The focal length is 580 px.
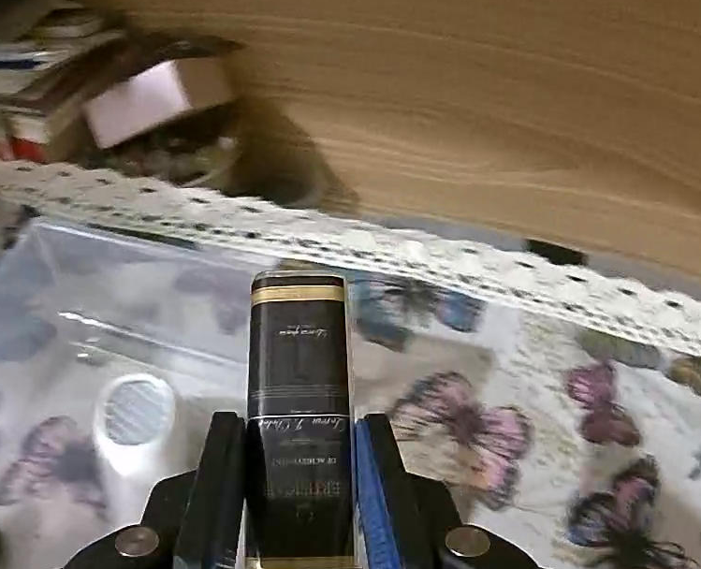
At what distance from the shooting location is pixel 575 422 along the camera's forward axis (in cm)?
27.5

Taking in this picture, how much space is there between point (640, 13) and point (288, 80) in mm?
233

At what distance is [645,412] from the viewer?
27.9 centimetres

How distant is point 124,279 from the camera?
0.29m

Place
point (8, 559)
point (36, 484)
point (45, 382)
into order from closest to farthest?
1. point (8, 559)
2. point (36, 484)
3. point (45, 382)

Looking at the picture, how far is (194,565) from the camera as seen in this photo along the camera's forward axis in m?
0.07

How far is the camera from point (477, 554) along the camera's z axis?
7.6cm

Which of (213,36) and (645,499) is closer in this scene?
(645,499)

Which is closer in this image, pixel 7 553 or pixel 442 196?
pixel 7 553

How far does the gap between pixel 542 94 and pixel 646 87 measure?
2.67 inches

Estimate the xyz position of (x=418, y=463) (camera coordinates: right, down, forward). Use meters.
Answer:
(0.033, 0.083, 0.259)

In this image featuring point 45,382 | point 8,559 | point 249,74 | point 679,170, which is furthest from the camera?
point 249,74

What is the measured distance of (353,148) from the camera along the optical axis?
396 mm

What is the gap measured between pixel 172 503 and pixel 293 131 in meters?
0.34

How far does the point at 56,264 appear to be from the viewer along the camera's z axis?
0.27m

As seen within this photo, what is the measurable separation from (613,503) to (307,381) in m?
0.20

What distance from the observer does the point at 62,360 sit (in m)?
0.28

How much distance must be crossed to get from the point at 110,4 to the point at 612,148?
362mm

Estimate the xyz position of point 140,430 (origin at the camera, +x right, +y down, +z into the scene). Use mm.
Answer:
(-85, 60, 220)

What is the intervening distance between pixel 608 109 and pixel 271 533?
32.4cm

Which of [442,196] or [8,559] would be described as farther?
[442,196]

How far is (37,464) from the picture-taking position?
0.786 ft

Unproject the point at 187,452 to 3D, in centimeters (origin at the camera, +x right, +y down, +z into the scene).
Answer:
(-6.7, 7.0, 22.7)
